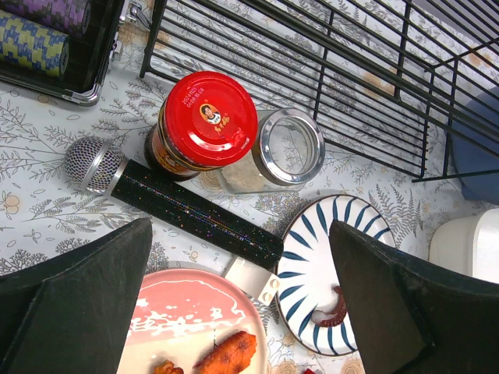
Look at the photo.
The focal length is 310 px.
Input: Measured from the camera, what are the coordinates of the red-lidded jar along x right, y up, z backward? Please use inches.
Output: (-1.0, 1.5, -8.0)
